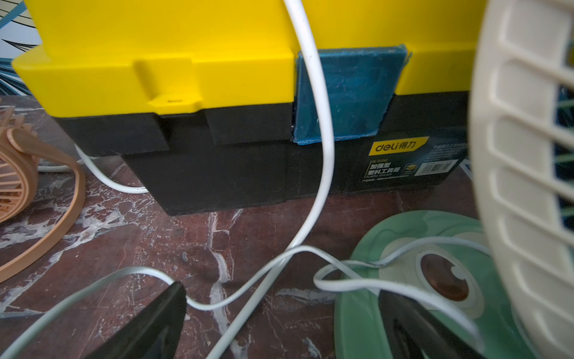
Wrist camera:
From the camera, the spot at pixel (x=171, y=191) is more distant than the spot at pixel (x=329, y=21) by 77 mm.
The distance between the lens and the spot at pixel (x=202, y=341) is 155 mm.
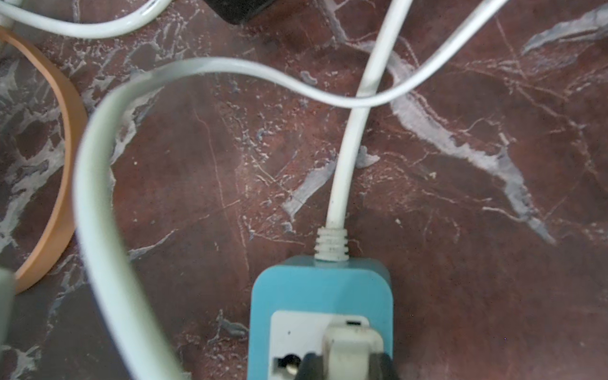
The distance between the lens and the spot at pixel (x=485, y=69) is 126 mm.
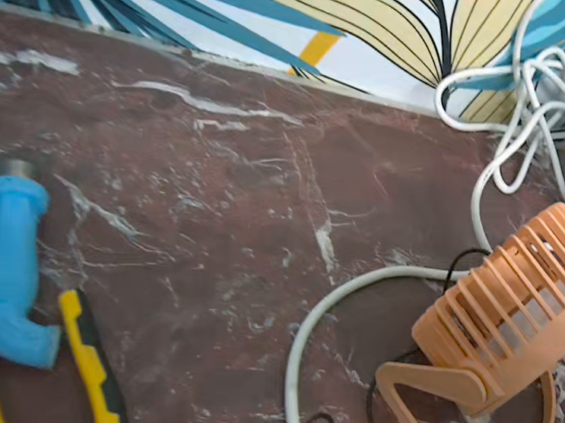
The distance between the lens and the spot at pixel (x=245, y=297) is 350 mm.
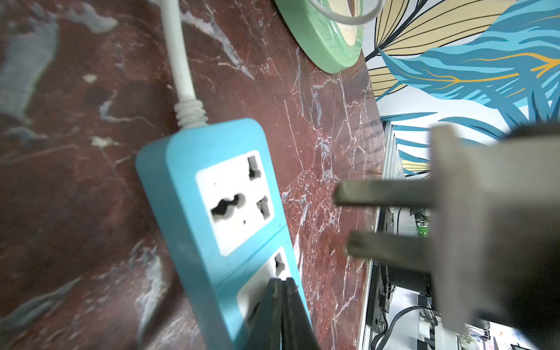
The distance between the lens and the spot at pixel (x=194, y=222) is 69 mm.
